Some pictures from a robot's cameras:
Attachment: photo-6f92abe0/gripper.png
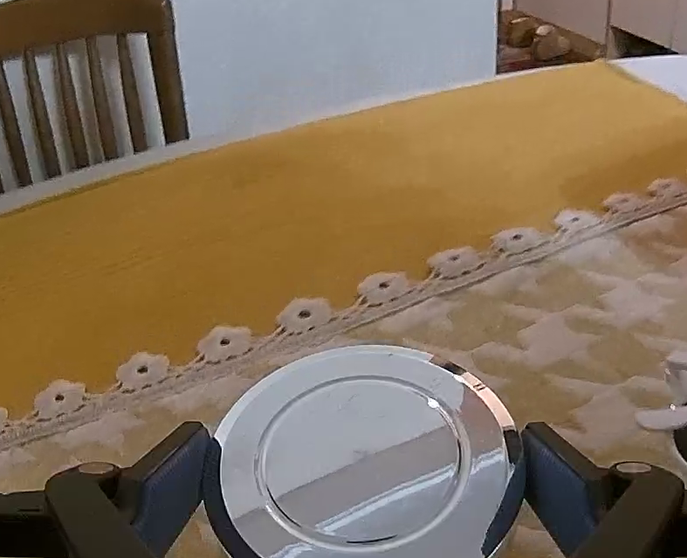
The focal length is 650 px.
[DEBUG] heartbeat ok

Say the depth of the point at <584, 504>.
Around 0.10 m.

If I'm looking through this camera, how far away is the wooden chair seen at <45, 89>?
Around 0.90 m.

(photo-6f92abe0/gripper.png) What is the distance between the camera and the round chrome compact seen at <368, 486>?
Around 0.13 m.

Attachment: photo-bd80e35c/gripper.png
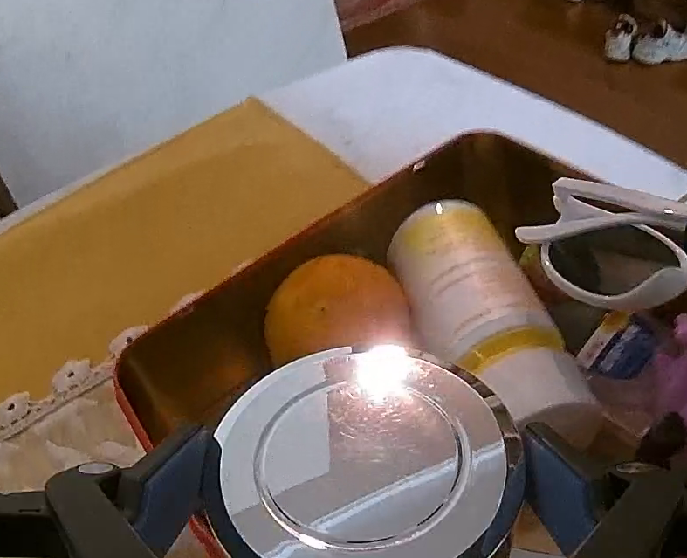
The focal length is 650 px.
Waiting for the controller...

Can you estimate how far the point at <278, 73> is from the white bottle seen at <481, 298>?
Around 1.09 m.

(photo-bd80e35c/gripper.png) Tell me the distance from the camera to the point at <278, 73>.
Around 1.22 m.

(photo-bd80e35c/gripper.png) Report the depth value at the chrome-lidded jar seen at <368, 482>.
Around 0.14 m.

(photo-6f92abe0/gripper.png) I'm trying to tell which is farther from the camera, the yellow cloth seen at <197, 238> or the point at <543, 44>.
The point at <543, 44>.

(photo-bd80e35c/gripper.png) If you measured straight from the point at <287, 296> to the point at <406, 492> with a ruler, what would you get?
Around 0.11 m.

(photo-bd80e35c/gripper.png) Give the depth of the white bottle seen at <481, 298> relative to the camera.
Around 0.21 m.

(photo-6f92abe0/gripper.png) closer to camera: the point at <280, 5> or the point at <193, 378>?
The point at <193, 378>.

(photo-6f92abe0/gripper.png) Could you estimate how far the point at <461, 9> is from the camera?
Around 1.18 m.

